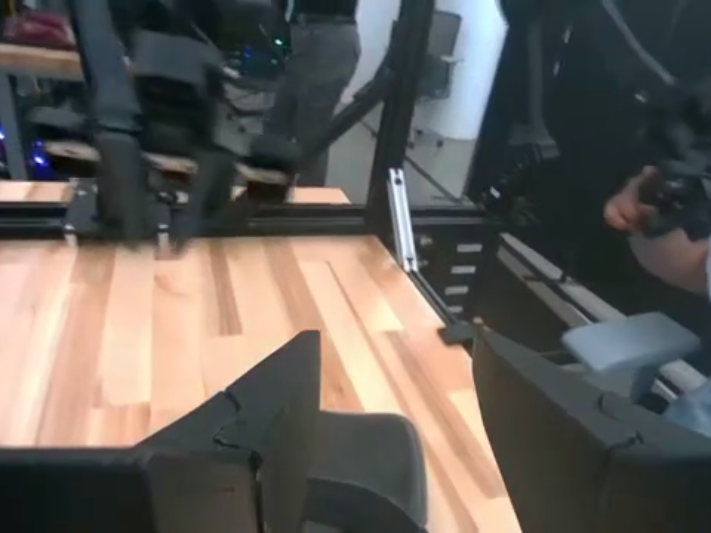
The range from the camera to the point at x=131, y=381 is 42 centimeters.
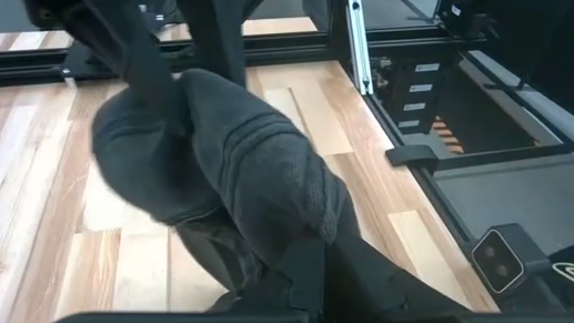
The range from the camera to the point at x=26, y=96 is 52 centimeters.
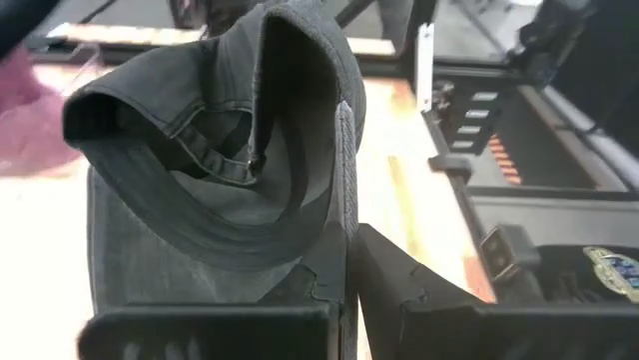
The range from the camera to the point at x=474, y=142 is 75 centimeters.
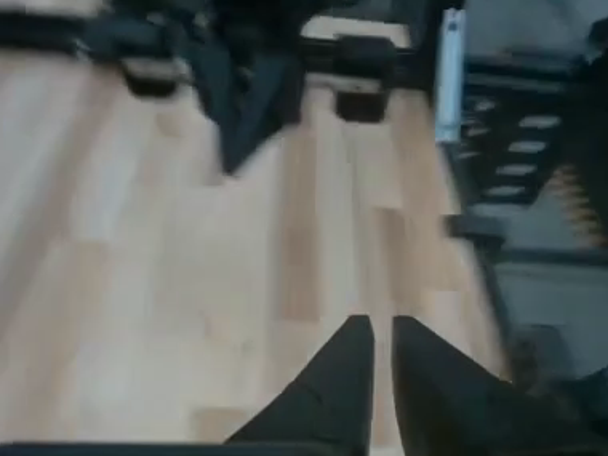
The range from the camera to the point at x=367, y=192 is 52 centimeters.
